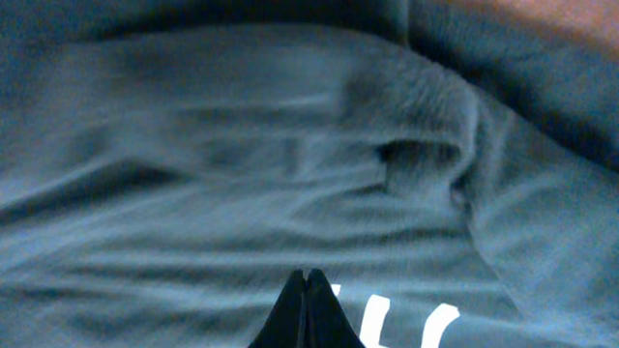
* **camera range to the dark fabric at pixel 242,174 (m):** 0.132
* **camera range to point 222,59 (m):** 0.111
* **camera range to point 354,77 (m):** 0.122
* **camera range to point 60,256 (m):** 0.136
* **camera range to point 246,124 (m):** 0.122
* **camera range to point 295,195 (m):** 0.140
